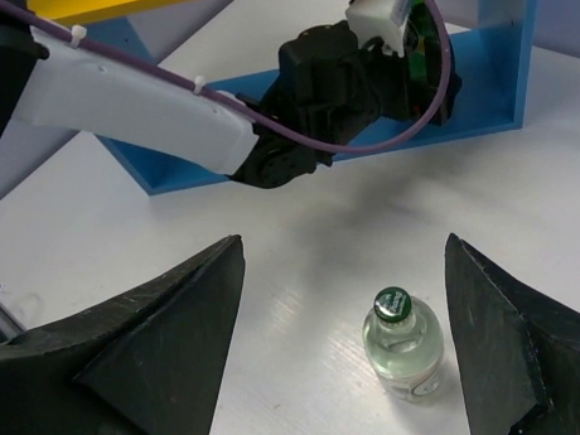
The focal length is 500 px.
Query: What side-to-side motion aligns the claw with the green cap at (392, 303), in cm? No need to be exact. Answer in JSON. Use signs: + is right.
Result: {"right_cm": 3}
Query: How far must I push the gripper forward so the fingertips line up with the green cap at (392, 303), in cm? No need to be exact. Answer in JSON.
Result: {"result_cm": 8}
